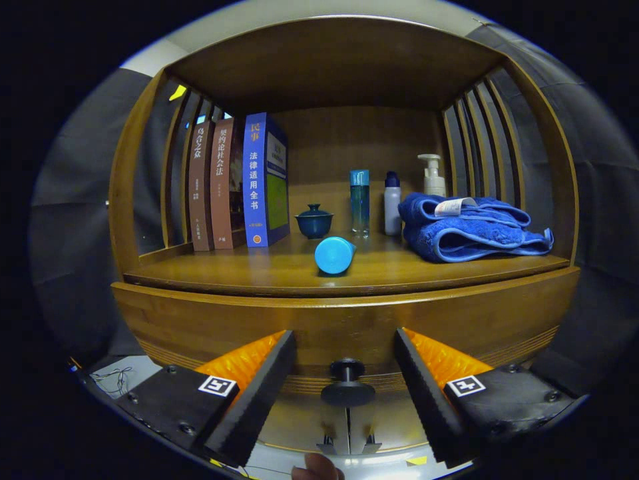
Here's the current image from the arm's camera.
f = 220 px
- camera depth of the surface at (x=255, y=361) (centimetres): 9.7
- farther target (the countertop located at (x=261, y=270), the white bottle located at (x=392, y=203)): white bottle
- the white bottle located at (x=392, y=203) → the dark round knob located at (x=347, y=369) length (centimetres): 33.4
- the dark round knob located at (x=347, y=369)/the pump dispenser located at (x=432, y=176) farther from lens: pump dispenser
